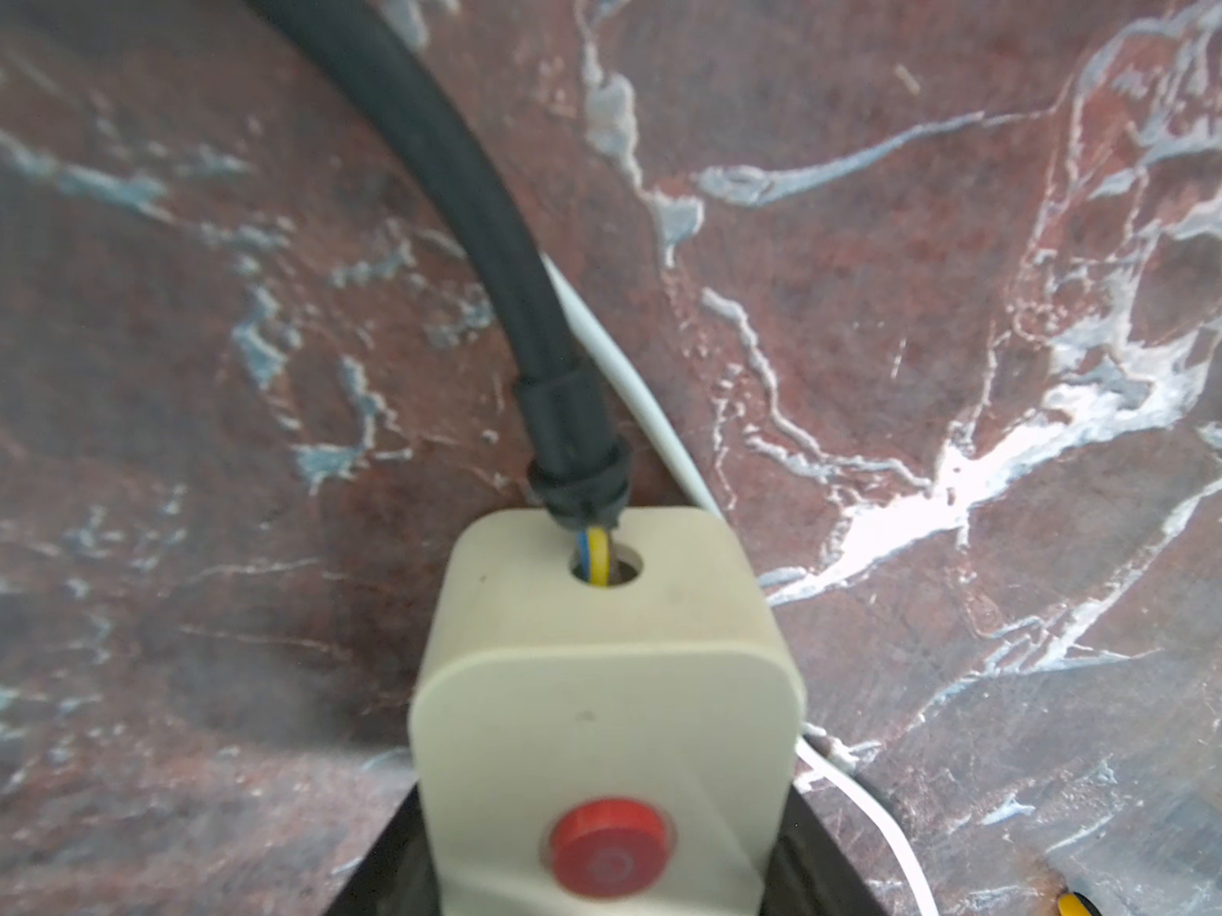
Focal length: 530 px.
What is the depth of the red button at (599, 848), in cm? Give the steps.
Real size ≈ 1.5 cm
Edges: (549, 848), (669, 848)
Apparent size = 669 − 549 = 120 px
Distance from the camera = focal length × real size ÷ apparent size = 530 × 1.5 ÷ 120 = 6.6 cm
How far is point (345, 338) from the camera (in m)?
0.07
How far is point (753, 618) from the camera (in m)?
0.06
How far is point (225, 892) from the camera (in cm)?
9.6
